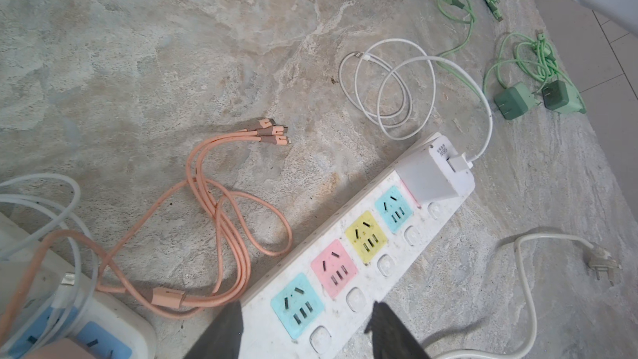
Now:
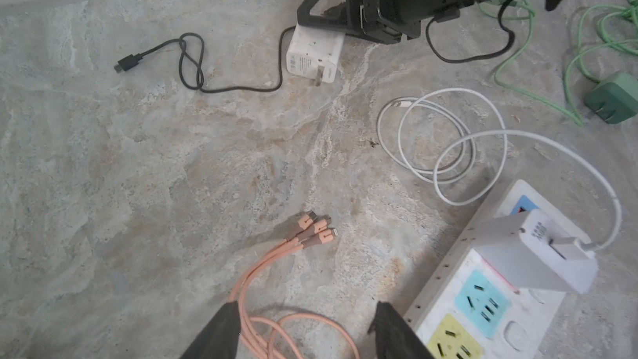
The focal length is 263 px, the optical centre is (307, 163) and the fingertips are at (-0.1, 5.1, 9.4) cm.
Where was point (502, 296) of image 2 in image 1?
[408, 208]
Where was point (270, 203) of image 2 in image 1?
[235, 103]
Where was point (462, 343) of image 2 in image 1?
[373, 232]
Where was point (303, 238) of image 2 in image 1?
[261, 133]
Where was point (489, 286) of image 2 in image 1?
[400, 198]
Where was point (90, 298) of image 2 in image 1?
[36, 138]
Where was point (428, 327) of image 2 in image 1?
[351, 217]
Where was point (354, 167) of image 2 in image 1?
[314, 94]
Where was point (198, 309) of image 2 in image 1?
[151, 172]
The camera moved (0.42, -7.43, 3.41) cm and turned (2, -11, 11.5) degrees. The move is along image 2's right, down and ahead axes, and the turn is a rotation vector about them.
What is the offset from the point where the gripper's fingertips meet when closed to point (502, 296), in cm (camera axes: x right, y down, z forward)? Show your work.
In image 1: (408, 208)
Lens distortion: small
Without the rotation = (408, 208) rotated by (-2, 11, -11.5) degrees = (481, 194)
Disparity in y = 194 − 296 = -102 px
Pixels from centre = 194 − 163 = 31 px
Depth = (focal length × move down − pixels from centre × move ahead) ÷ disparity = (263 × (-7.43) − 31 × 3.41) ÷ (-102) = (-1954.09 − 105.71) ÷ (-102) = -2059.8 ÷ (-102) = 20.2 cm
Right of the camera ≈ 15.1 cm
Down from the camera ≈ 9.5 cm
From the fingertips = (right, down, depth) − fingertips = (15.1, 9.5, 20.2) − (-0.1, 5.1, 9.4) = (15.2, 4.4, 10.8) cm
Between the fingers? no
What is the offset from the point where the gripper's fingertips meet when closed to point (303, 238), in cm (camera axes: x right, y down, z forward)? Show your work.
In image 1: (261, 133)
Lens distortion: small, but non-square pixels can throw off triangulation
Depth by eye ≈ 22.7 cm
Right of the camera ≈ -0.3 cm
Down from the camera ≈ 6.0 cm
From the fingertips = (right, down, depth) − fingertips = (-0.3, 6.0, 22.7) − (-0.1, 5.1, 9.4) = (-0.2, 0.9, 13.3) cm
Between the fingers? no
